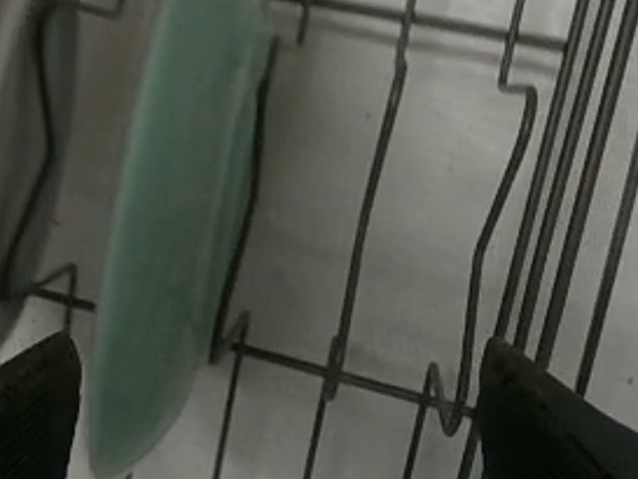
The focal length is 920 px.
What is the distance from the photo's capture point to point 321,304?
0.30 meters

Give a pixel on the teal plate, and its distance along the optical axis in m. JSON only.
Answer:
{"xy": [169, 185], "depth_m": 0.179}

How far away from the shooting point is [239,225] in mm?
299

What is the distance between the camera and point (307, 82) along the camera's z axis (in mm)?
298

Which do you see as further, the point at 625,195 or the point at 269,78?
the point at 269,78

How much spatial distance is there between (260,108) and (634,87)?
115 millimetres

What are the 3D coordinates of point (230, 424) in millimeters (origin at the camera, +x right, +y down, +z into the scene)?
(-31, 65, 319)

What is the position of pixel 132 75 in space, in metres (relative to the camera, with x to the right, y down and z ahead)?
(-0.064, -0.056, 0.316)

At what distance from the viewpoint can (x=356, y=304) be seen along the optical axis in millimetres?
301

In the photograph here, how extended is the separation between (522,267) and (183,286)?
0.417ft

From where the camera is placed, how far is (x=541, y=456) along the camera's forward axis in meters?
0.11

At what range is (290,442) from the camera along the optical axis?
12.35 inches

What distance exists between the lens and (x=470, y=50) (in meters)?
0.28

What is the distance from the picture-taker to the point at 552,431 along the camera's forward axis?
0.344ft

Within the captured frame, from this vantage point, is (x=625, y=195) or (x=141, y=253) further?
(x=625, y=195)

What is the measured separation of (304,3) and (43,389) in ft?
0.64

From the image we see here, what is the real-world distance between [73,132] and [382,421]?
147mm

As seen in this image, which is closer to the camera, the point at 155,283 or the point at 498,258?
the point at 155,283
